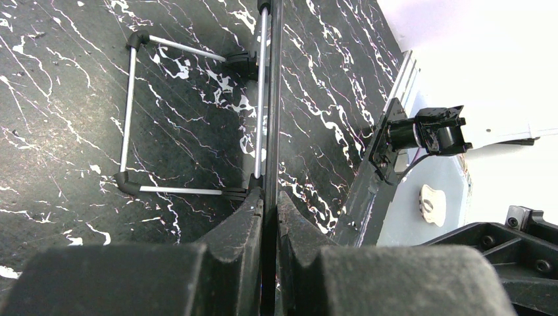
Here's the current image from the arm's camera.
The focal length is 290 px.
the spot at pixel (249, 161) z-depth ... 35.3 cm
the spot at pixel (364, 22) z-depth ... 59.6 cm
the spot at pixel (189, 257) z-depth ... 3.2 cm
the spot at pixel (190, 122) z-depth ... 30.6 cm
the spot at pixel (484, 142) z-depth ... 46.2 cm
